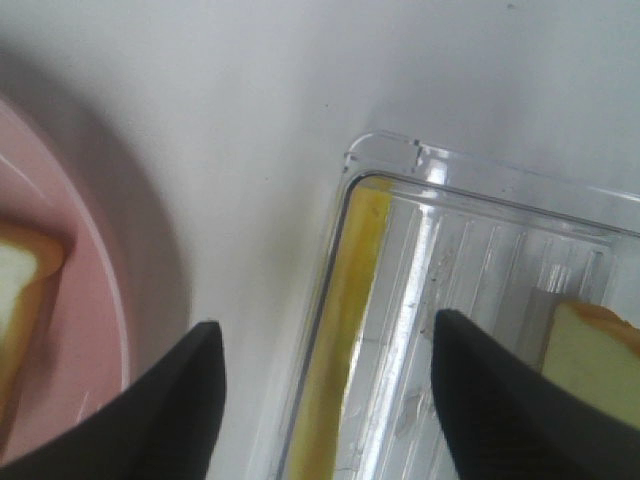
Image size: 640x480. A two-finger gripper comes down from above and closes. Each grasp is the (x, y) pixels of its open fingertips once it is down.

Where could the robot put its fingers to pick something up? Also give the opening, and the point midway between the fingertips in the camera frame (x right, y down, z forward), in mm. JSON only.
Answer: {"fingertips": [[395, 215], [415, 117]], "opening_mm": 34, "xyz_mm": [30, -19, 174]}

